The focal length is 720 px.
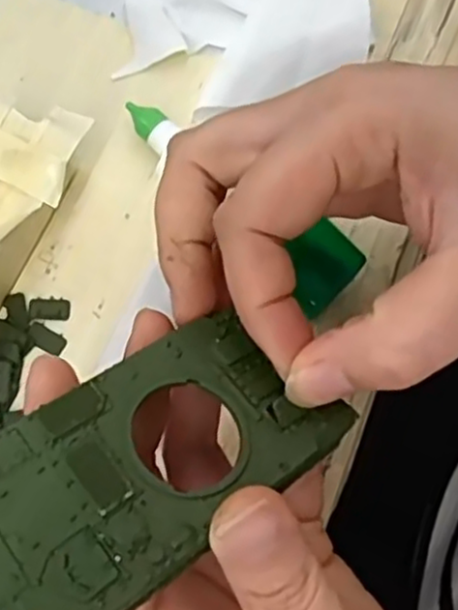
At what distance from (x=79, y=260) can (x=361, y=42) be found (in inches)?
5.26

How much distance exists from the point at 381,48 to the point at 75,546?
0.211m

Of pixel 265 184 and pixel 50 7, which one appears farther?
pixel 50 7

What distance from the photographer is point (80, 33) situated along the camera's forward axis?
272mm

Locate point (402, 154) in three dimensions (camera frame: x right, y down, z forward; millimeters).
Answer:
(40, -35, 165)

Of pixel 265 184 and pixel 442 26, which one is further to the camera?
pixel 442 26

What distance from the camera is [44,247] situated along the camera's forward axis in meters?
0.255

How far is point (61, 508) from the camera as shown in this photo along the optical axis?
0.503ft

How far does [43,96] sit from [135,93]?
0.036 metres

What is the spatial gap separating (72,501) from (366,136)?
0.103 meters

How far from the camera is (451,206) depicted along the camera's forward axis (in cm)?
16.9

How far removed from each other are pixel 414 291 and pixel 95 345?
0.123 meters

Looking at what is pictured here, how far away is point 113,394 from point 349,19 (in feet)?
0.573

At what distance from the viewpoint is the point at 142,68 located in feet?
0.875

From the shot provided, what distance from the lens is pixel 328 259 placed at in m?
0.233

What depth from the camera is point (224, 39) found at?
0.268 metres

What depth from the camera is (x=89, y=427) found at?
0.164 meters

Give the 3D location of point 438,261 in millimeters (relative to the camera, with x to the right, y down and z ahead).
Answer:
(48, -11, 167)

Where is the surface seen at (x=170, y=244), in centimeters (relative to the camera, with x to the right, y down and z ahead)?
(-1.6, -1.7, 18.9)

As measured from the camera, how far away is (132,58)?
0.877ft
